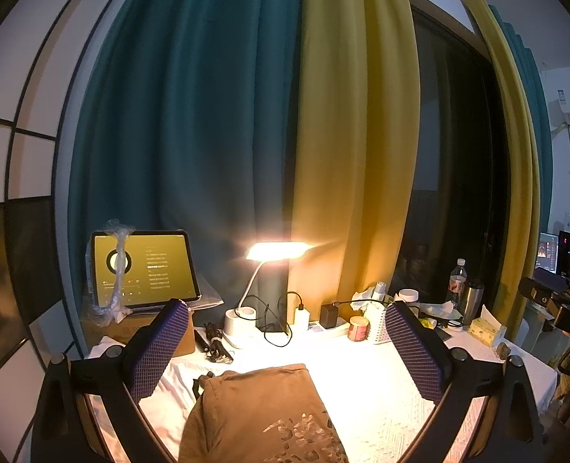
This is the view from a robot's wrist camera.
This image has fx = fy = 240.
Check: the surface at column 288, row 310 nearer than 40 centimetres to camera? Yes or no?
No
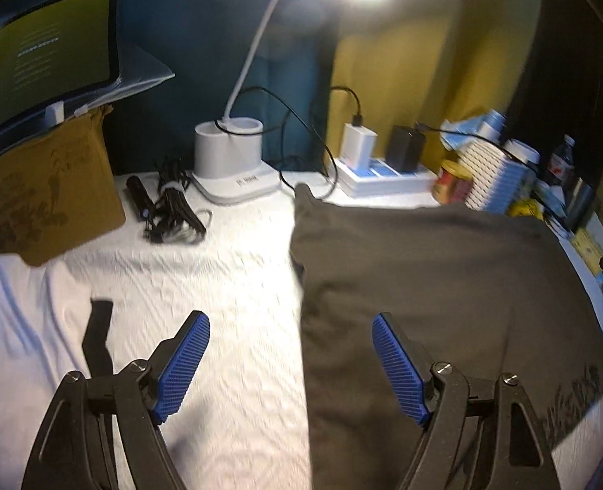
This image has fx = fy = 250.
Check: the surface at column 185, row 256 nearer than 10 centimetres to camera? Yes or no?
No
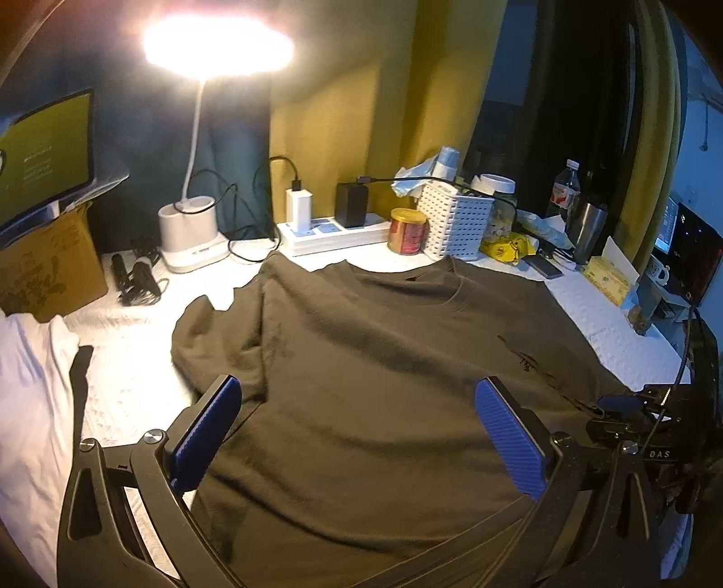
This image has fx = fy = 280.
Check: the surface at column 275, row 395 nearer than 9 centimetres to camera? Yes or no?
No
